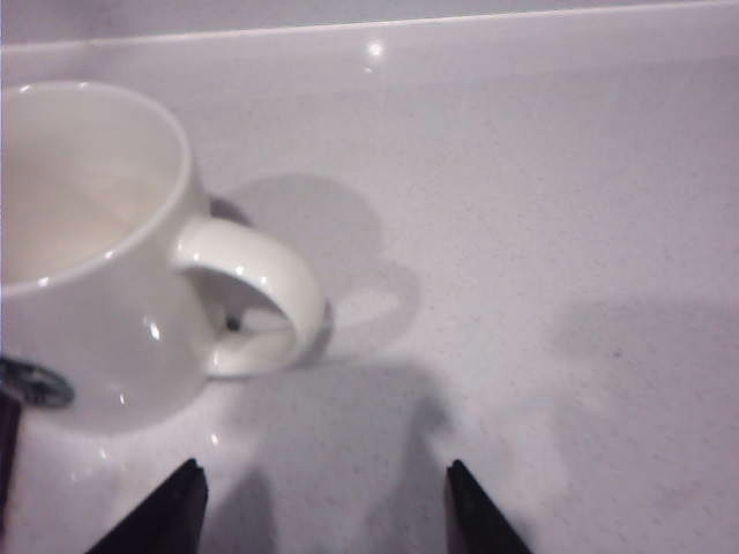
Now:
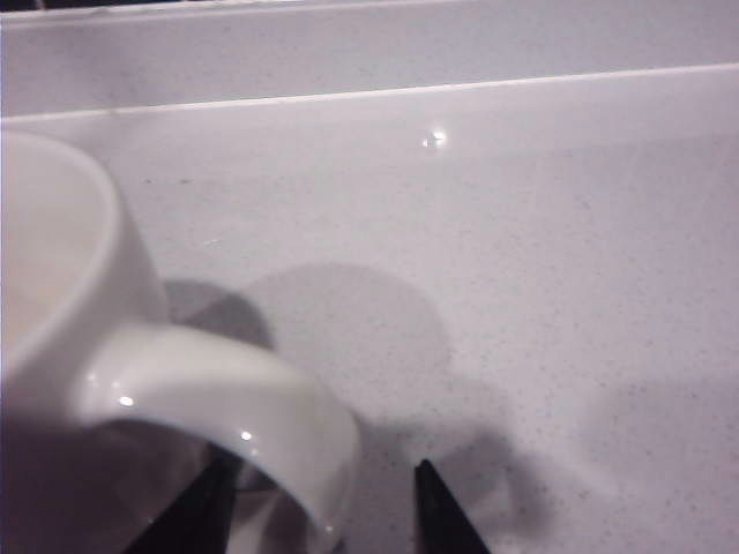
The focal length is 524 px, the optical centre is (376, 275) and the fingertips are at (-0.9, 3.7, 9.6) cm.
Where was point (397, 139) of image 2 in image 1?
[346, 70]
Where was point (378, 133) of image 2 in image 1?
[329, 65]
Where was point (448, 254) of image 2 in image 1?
[390, 168]
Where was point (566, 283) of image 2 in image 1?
[477, 190]
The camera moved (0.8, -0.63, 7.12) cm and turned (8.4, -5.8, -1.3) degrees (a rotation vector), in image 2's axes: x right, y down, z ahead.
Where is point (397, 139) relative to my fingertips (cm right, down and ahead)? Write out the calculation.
Match in image 1: (346, 70)
Lens distortion: small, but the shift is too small to rely on once the turn is undone
Depth ≈ 29.1 cm
Right of the camera = (x - centre x) × depth / focal length = (397 - 376) × 29.1 / 524 = 1.2 cm
Down from the camera = (y - centre y) × depth / focal length = (139 - 275) × 29.1 / 524 = -7.6 cm
From the fingertips = (right, down, depth) - fingertips = (1.2, -7.6, 29.1) - (-0.9, 3.7, 9.6) = (2.1, -11.3, 19.5) cm
Between the fingers? no
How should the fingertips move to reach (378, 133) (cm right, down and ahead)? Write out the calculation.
Match in image 1: (329, 65)
Lens distortion: small, but the shift is too small to rely on once the turn is undone
Depth ≈ 29.7 cm
Right of the camera = (x - centre x) × depth / focal length = (378 - 376) × 29.7 / 524 = 0.1 cm
Down from the camera = (y - centre y) × depth / focal length = (133 - 275) × 29.7 / 524 = -8.0 cm
From the fingertips = (right, down, depth) - fingertips = (0.1, -8.0, 29.7) - (-0.9, 3.7, 9.6) = (1.0, -11.7, 20.1) cm
Between the fingers? no
